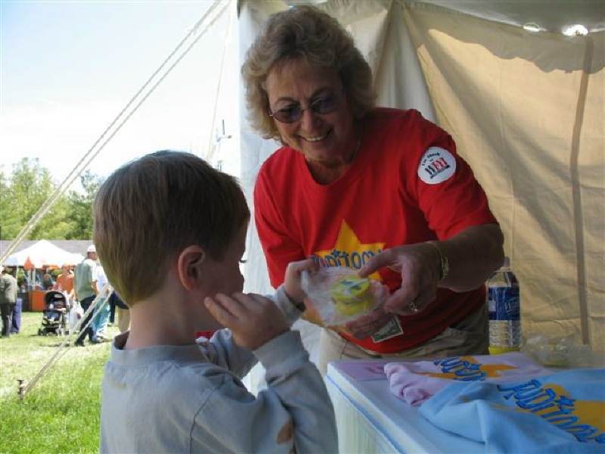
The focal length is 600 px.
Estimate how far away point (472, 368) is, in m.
1.11
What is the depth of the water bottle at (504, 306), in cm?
150.1
